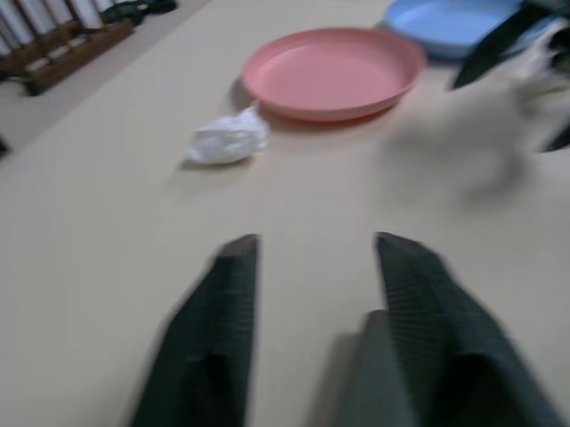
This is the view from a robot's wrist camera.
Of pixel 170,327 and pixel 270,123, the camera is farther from pixel 270,123.
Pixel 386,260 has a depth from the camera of 9.5 centimeters.
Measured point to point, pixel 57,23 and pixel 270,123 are 45.3 centimeters apart.
